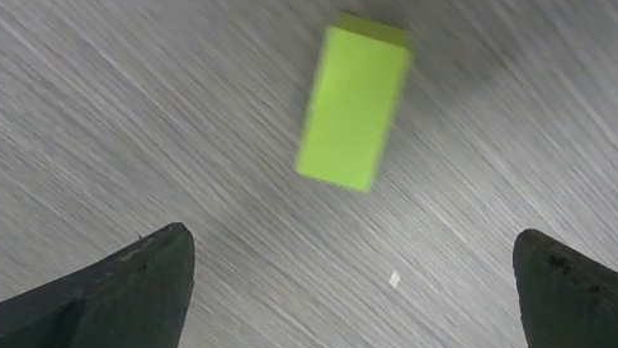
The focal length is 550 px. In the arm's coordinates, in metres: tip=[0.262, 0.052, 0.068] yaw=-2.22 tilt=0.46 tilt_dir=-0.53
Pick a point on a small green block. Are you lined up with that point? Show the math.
Small green block: at (353, 103)
Where the gripper would land: (358, 185)
Error right in the picture ≈ -0.002 m
Error up in the picture ≈ 0.029 m
Picture right, in the arm's axes = (cos(yaw), sin(yaw)) = (cos(-2.22), sin(-2.22)) = (-0.605, -0.797)
Picture up, in the arm's axes = (-sin(yaw), cos(yaw)) = (0.797, -0.605)
Move = error right × picture right + error up × picture up = -0.002 × (-0.605, -0.797) + 0.029 × (0.797, -0.605) = (0.024, -0.016) m
Goal = tip + move = (0.262, 0.052) + (0.024, -0.016) = (0.286, 0.036) m
Length of the move = √(0.024² + (-0.016)²) = 0.029 m
Lined up (within 0.02 m)? 0.029 ≥ 0.02, so no
